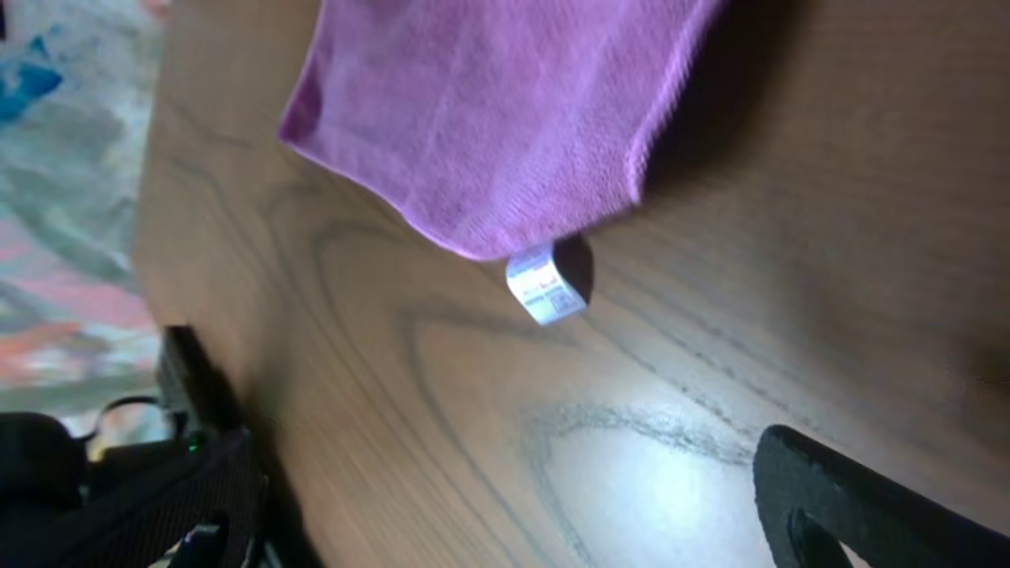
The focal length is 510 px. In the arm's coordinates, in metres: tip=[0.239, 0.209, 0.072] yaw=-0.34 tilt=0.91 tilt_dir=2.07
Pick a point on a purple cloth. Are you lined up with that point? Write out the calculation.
Purple cloth: pixel (482, 104)
Where the gripper would land if lowered vertically: (687, 424)
Gap right in the picture: about -0.083 m
Gap up in the picture: about 0.127 m
Picture right, in the arm's axes = (cos(yaw), sin(yaw)) = (cos(-0.34), sin(-0.34)) = (0.943, -0.333)
Picture up, in the arm's axes = (-sin(yaw), cos(yaw)) = (0.333, 0.943)
Move = gap right * picture right + gap up * picture up = -0.083 * (0.943, -0.333) + 0.127 * (0.333, 0.943) = (-0.036, 0.147) m
New position = tip + move = (0.239, 0.209) + (-0.036, 0.147) = (0.203, 0.356) m
Length of the move = sqrt((-0.036)^2 + 0.147^2) = 0.151 m
Lined up (within 0.02 m)? 0.151 >= 0.02, so no
